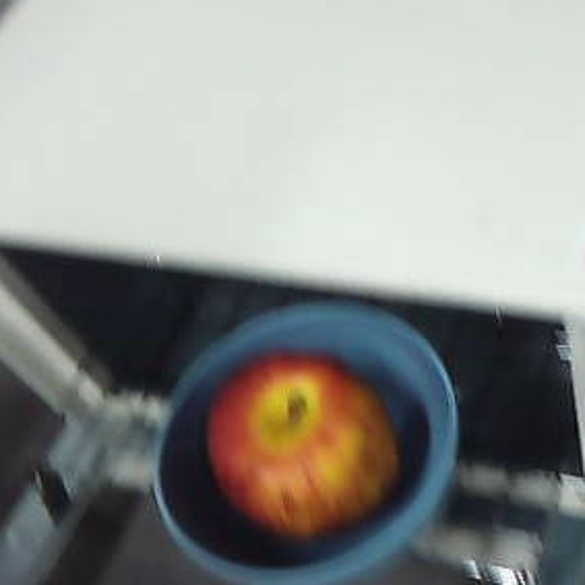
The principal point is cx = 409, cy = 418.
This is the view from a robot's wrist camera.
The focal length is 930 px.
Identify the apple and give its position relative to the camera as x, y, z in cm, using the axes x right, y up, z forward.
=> [-4.0, -1.1, 35.0]
